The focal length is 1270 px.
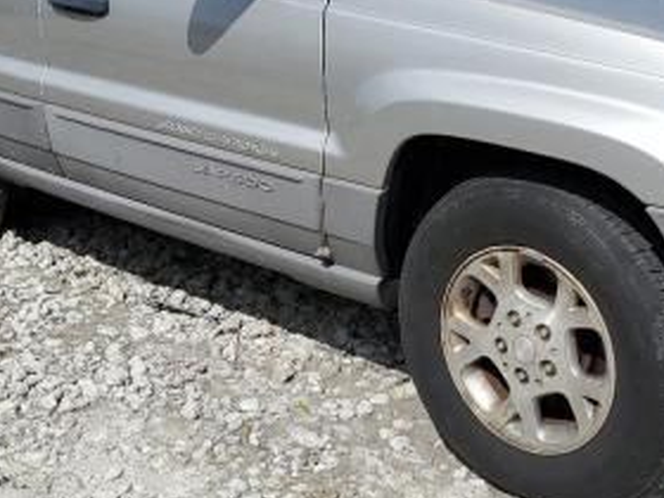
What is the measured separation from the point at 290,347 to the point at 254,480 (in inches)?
31.4

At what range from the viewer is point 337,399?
12.8 ft

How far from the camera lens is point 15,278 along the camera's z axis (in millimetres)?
4959

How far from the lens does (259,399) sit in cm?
394

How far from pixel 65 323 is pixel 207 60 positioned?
1355 mm

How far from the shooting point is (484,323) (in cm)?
325

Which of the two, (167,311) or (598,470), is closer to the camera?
(598,470)

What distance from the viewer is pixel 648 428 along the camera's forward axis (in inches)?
116

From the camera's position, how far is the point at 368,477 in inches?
137

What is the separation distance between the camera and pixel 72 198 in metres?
4.46

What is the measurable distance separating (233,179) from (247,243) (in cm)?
22

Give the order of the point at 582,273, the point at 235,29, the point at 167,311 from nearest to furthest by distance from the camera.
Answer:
the point at 582,273 → the point at 235,29 → the point at 167,311

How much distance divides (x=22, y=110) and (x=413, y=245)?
1.75 metres

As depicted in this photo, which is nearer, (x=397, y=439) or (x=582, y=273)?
(x=582, y=273)

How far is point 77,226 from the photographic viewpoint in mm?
5493

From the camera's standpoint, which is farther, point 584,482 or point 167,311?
point 167,311

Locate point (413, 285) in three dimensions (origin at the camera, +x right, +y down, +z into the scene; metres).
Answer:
(0.21, 0.09, 3.31)

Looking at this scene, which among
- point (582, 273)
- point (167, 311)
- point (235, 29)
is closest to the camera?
point (582, 273)

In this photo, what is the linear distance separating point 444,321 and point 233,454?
768mm

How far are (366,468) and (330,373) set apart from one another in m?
0.58

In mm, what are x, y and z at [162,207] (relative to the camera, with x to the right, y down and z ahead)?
(-528, -133, 4041)

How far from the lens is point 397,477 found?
347cm

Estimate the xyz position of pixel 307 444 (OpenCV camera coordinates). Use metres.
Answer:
(-0.07, 0.55, 3.67)
